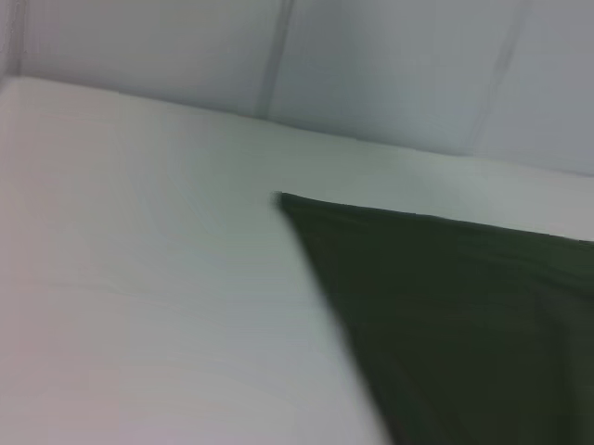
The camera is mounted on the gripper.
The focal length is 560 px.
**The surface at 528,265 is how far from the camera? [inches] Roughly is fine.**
The range from the camera to the surface at 528,265 is 24 inches.

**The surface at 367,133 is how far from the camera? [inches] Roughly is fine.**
The range from the camera to the surface at 367,133 is 39 inches.

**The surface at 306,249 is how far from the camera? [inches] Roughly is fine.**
The range from the camera to the surface at 306,249 is 20 inches.

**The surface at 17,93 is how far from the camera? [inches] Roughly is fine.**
The range from the camera to the surface at 17,93 is 30 inches.

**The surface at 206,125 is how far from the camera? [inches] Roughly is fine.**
The range from the camera to the surface at 206,125 is 33 inches.

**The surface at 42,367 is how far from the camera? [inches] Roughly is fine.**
The range from the camera to the surface at 42,367 is 12 inches.

